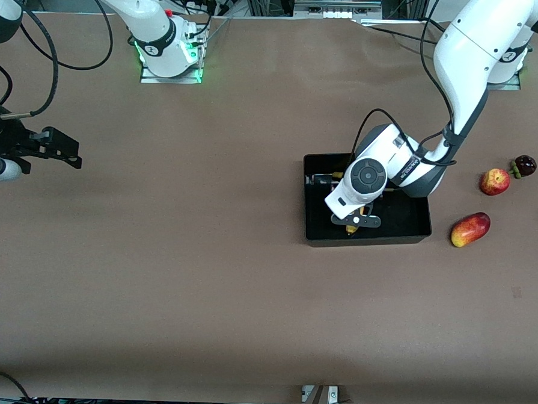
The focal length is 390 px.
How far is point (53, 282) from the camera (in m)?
1.051
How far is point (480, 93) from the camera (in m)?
0.712
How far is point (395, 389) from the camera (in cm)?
96.5
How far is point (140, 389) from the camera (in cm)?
96.3
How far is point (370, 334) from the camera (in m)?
1.013
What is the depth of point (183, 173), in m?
1.155
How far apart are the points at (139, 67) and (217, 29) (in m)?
0.285
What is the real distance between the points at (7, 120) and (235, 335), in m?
0.668
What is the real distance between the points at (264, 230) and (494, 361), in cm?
69.0
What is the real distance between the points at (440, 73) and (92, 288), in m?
1.005
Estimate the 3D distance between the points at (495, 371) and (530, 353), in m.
0.103
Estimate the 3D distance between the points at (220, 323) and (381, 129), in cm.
63.7
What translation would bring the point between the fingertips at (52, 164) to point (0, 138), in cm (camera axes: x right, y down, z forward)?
2.6, -1.8, -14.2
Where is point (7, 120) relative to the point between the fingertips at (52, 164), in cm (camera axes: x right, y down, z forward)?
3.2, -4.5, -13.7
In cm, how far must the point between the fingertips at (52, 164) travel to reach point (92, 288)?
47.0
